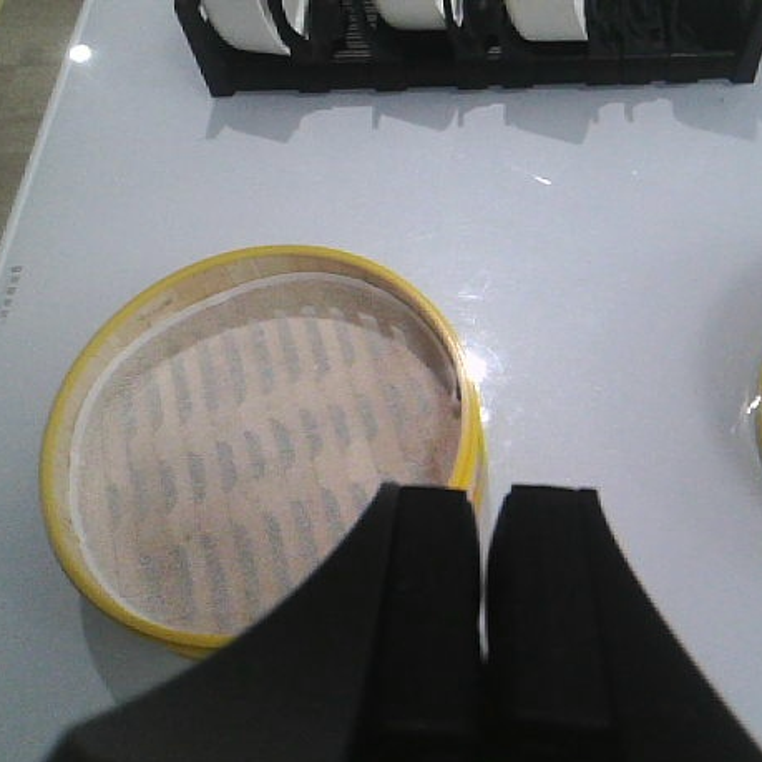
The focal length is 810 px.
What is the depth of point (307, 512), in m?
0.435
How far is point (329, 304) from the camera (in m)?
0.488
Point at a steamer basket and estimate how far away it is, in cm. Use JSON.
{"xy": [231, 419], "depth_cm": 46.1}
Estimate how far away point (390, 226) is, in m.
0.551
